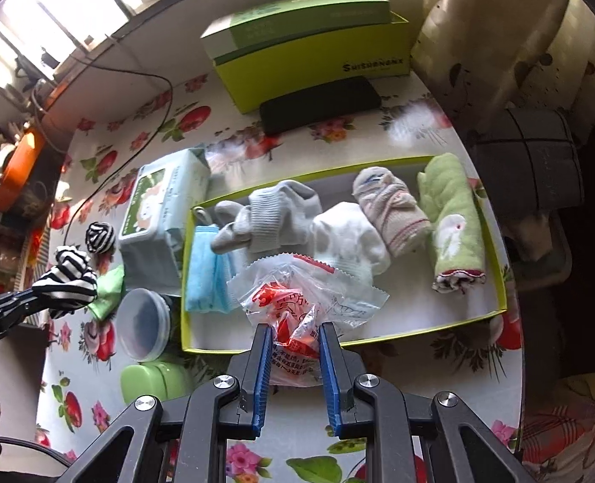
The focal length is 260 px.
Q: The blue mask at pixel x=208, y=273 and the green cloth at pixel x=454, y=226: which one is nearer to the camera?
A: The green cloth
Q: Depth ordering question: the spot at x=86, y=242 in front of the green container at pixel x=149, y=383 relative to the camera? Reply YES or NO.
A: NO
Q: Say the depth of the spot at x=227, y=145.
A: Approximately 34.3 cm
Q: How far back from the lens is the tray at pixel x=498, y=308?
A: Approximately 16.3 cm
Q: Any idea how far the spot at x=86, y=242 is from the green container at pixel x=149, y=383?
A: Approximately 29.6 cm
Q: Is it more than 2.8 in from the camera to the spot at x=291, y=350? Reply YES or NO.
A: YES
